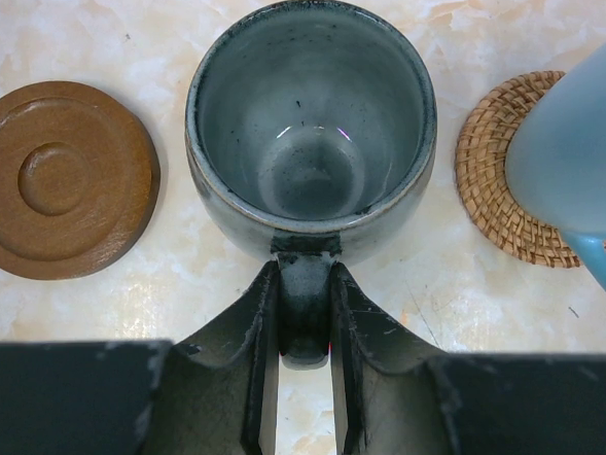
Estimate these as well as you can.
### From the camera's viewpoint, is the spot at (486, 130) closer in than the spot at (288, 152)? Return a boolean.
False

### Depth check: is the spot at (285, 67) in front of the spot at (55, 339) from the camera's point of view? Return a boolean.
True

### I need to know which of the spot at (168, 109) and the spot at (303, 300) is farther from the camera. Tell me briefly.
the spot at (168, 109)

### how far away is the spot at (303, 300) from the spot at (168, 109)
(in cm) Tell me briefly.
~16.7 cm

